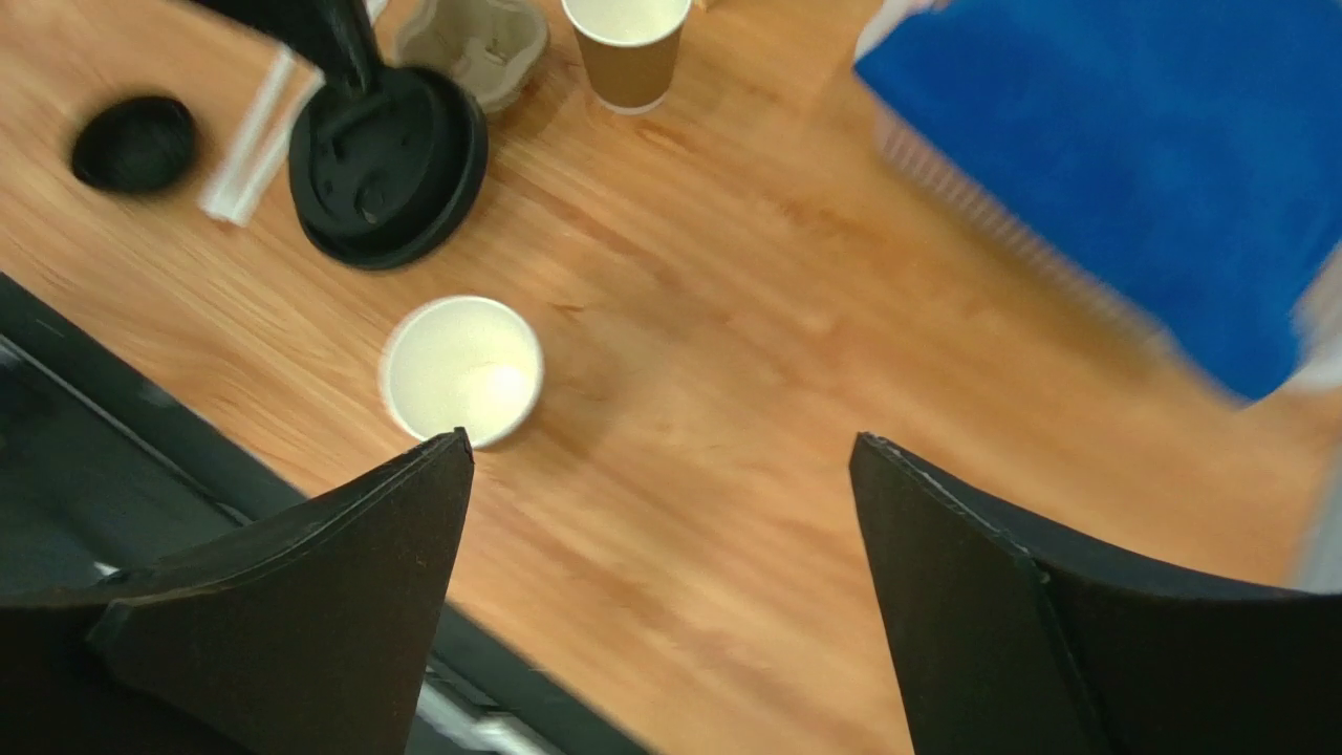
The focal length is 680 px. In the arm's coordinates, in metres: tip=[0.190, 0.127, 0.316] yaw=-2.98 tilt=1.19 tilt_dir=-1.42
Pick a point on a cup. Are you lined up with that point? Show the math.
Cup: pixel (641, 66)
Going straight down, the gripper lands at: (646, 543)
Offset right in the picture ≈ -0.006 m
Offset up in the picture ≈ 0.315 m
Picture right, in the arm's axes = (cos(yaw), sin(yaw)) = (cos(-2.98), sin(-2.98)) = (-0.987, -0.161)
Picture up, in the arm's axes = (-sin(yaw), cos(yaw)) = (0.161, -0.987)
Move = offset right × picture right + offset up × picture up = -0.006 × (-0.987, -0.161) + 0.315 × (0.161, -0.987) = (0.057, -0.310) m
Goal = tip + move = (0.190, 0.127) + (0.057, -0.310) = (0.247, -0.183) m
Distance to move = √(0.057² + (-0.310)²) = 0.315 m
Lined up (within 0.02 m)? 0.315 ≥ 0.02, so no
